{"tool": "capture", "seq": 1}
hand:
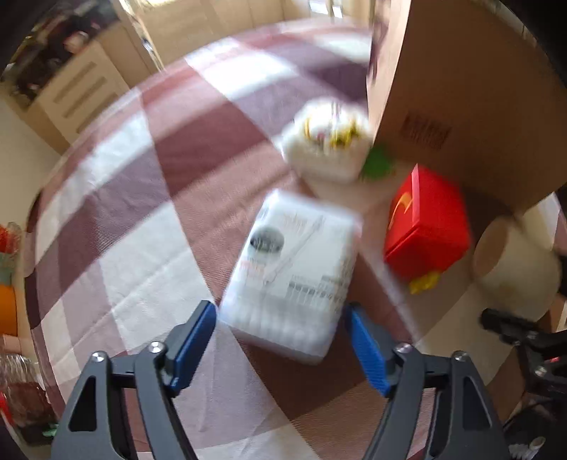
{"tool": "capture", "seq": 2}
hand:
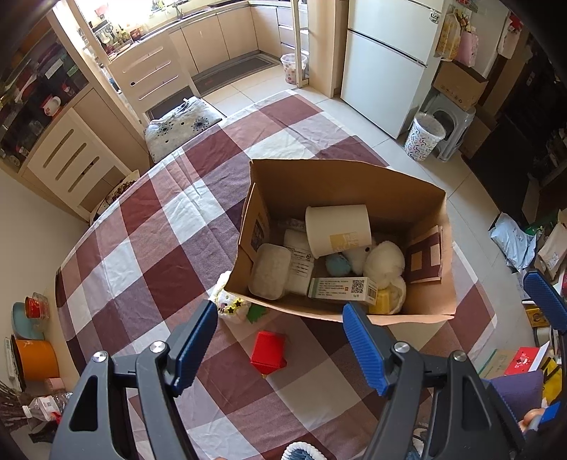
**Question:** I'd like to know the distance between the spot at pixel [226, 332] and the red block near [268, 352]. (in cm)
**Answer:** 9.5 centimeters.

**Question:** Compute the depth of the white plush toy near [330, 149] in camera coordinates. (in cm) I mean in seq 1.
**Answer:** 14.0 centimeters.

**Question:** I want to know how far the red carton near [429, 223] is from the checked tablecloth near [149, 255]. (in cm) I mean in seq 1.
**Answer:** 20.3 centimeters.

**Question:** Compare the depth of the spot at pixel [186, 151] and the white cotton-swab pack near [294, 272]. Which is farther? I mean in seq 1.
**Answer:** The spot at pixel [186, 151].

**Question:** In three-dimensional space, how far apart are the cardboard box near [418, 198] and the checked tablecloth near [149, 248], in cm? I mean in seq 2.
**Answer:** 46.6 centimeters.

